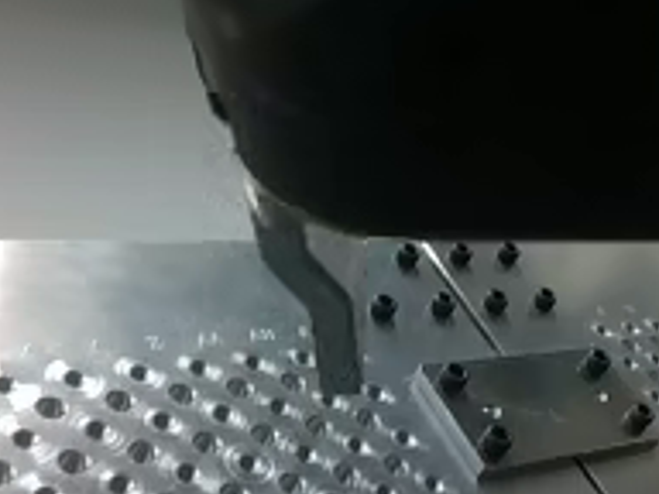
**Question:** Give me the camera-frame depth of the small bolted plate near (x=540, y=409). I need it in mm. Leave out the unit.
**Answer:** 383

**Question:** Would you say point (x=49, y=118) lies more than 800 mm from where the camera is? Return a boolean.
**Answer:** true

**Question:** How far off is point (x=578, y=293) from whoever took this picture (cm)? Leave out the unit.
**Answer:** 47.1

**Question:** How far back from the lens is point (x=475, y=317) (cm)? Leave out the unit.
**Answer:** 42.4

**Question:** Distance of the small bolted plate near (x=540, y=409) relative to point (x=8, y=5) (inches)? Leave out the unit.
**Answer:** 66.2

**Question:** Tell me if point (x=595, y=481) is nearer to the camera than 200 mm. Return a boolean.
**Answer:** false

